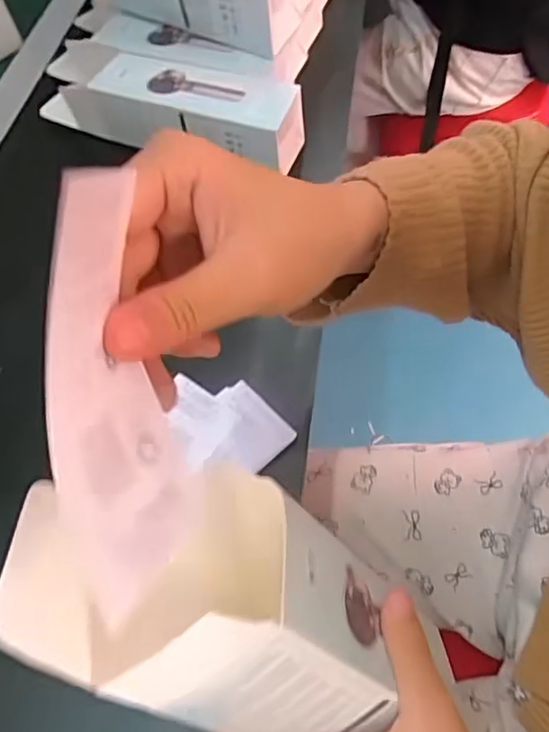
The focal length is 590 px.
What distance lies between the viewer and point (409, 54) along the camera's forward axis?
876 mm

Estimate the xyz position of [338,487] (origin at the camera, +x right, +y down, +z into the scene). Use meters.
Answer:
(0.058, 0.102, 0.502)

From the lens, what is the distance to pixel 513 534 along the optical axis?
46.7 cm

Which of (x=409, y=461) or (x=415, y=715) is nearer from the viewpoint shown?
(x=415, y=715)

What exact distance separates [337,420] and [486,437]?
31.8 centimetres

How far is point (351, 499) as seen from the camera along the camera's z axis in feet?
1.62

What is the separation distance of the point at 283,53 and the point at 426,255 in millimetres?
318

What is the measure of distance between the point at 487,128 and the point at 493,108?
690 mm

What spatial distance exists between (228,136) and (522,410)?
0.93 metres

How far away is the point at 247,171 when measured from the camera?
0.21 metres

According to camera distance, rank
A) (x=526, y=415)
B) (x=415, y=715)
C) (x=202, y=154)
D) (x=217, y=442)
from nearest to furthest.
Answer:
(x=202, y=154) → (x=415, y=715) → (x=217, y=442) → (x=526, y=415)

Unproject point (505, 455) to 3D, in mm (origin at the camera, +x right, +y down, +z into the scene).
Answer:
(211, 81, 515)

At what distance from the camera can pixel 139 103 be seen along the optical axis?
48.1cm

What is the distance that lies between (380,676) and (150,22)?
20.89 inches

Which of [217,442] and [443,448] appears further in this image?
[443,448]

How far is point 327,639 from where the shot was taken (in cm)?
22.4

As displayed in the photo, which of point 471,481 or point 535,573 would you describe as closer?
point 535,573

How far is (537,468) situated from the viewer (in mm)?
495

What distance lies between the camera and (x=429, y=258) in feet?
0.96

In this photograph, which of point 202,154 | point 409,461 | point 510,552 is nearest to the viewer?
point 202,154

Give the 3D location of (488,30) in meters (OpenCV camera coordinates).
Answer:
(0.331, -0.518, 0.853)

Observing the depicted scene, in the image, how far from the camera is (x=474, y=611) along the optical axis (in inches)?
18.97

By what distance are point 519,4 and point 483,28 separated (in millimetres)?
59
